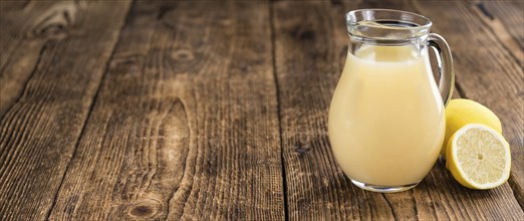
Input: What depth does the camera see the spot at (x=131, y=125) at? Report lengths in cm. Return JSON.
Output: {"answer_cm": 127}
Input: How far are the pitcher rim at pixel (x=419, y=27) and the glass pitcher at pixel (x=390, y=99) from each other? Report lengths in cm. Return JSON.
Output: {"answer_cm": 7}
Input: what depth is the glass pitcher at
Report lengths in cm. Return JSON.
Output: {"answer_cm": 103}
